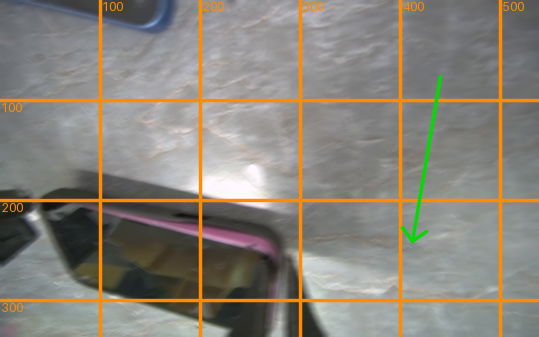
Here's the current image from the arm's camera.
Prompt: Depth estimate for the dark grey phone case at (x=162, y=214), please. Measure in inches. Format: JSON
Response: {"answer_in": 4.2}

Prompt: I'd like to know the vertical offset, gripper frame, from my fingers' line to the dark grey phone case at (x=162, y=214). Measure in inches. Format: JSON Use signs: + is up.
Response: {"up_in": 0.6}

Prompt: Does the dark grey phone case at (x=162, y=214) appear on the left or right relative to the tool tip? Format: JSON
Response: {"answer": "left"}

